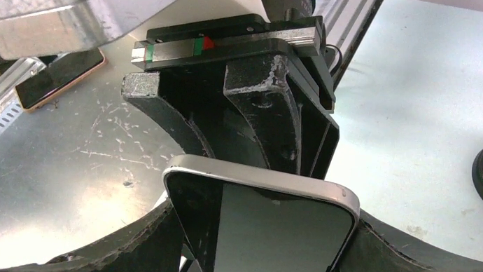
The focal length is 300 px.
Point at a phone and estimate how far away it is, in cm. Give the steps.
Position in the image: (269, 220)
Edge pixels: (180, 220), (340, 253)
Size in pixels = sqrt((340 - 180)**2 + (253 - 220)**2) = 163 px
Physical size ~ 6.6 cm
Distance = focal length * physical size / size in pixels = 300 * 6.6 / 163 = 12.1 cm
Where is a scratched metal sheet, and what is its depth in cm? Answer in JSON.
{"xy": [62, 181], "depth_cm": 44.0}
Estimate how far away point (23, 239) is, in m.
0.407
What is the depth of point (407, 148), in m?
0.387
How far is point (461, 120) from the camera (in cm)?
39.2
